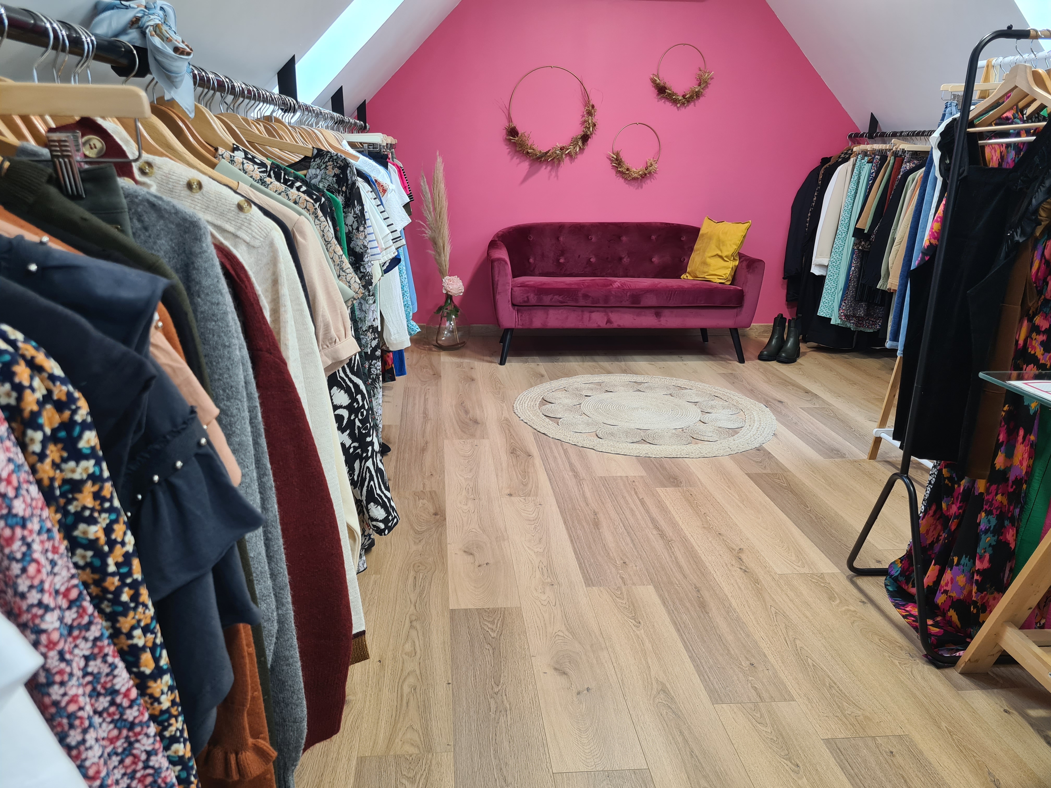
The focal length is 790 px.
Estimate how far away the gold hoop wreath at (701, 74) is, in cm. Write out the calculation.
Edge pixels: (697, 47), (666, 99)
True span ≈ 37.1 cm
Apparent span = √((697 - 666)² + (99 - 47)²) = 61 px
Distance = focal length × true span / apparent span = 790 × 37.1 / 61 = 480.5 cm
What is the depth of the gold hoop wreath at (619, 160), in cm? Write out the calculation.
Edge pixels: (634, 122), (634, 180)
True span ≈ 36.3 cm
Apparent span = 180 - 122 = 58 px
Distance = focal length × true span / apparent span = 790 × 36.3 / 58 = 494.4 cm
